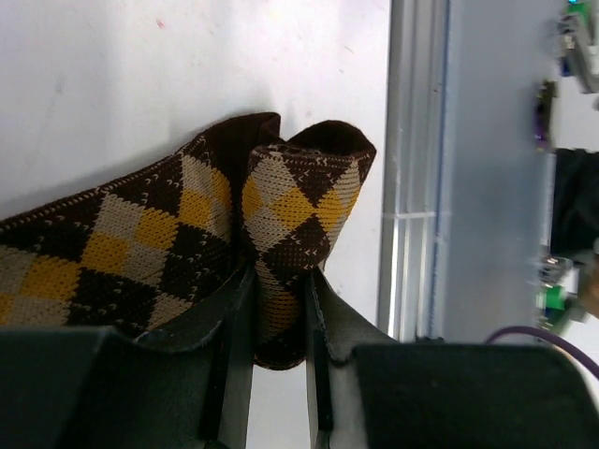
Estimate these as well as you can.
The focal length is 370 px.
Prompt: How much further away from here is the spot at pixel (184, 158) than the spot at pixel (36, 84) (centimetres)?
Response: 2.7 cm

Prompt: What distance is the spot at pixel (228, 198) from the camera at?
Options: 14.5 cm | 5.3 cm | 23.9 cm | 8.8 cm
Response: 14.5 cm

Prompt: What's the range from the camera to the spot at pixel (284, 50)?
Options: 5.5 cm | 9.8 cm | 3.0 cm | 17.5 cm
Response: 17.5 cm

